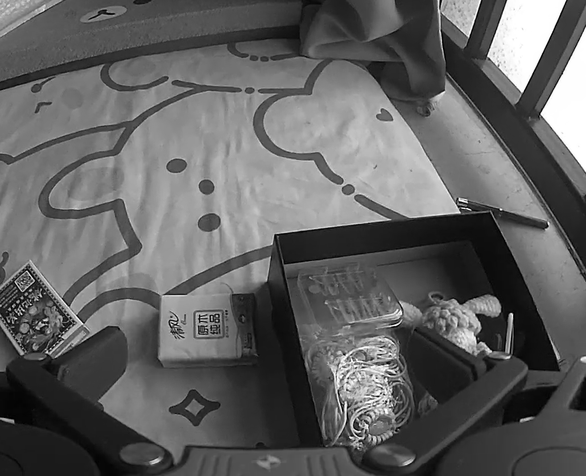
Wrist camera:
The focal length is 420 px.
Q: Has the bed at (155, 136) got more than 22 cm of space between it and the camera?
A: Yes
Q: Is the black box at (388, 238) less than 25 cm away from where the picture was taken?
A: No
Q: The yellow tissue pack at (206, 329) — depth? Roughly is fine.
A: 30 cm
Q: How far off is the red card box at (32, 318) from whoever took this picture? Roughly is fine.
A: 29 cm
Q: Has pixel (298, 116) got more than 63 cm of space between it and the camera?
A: No
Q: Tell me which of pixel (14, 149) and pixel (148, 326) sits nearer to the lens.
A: Pixel (148, 326)
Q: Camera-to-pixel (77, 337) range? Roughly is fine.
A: 30 cm
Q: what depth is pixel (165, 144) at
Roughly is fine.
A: 43 cm
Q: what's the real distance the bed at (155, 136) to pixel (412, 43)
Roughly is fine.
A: 37 cm
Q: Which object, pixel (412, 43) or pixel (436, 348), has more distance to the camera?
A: Pixel (412, 43)
